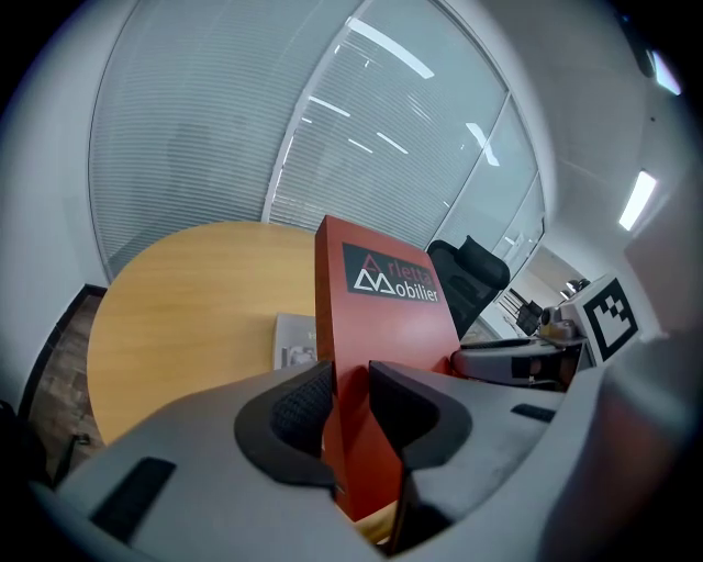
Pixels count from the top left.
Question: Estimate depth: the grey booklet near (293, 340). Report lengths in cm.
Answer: The camera is separated from the grey booklet near (293, 340) by 26.2 centimetres.

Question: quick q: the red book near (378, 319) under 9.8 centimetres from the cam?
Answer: no

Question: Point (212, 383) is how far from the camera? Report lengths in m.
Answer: In camera coordinates, point (212, 383) has a depth of 0.173 metres.

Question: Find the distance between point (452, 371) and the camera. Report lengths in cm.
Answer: From the viewpoint of this photo, point (452, 371) is 13.8 centimetres away.

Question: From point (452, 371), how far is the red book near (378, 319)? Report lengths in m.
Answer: Point (452, 371) and the red book near (378, 319) sit about 0.099 metres from each other.

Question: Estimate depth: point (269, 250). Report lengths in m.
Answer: In this image, the depth of point (269, 250) is roughly 0.524 metres.

